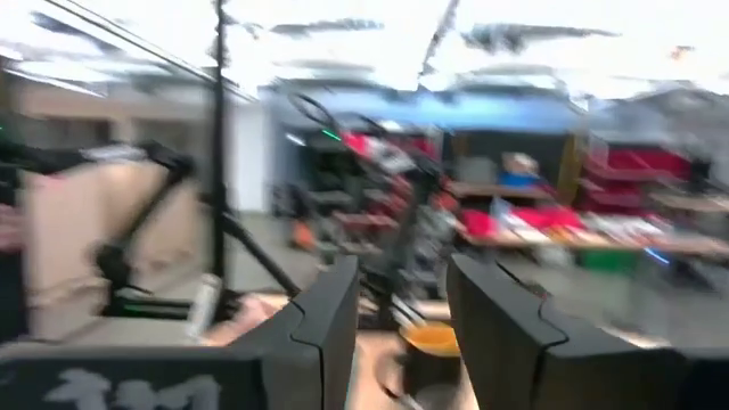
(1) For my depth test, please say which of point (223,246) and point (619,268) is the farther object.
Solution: point (619,268)
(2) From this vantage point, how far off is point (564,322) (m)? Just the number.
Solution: 0.06
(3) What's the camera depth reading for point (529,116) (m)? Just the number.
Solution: 4.41
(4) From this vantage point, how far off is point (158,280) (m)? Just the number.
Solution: 3.43
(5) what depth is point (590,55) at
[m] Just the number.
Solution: 3.99
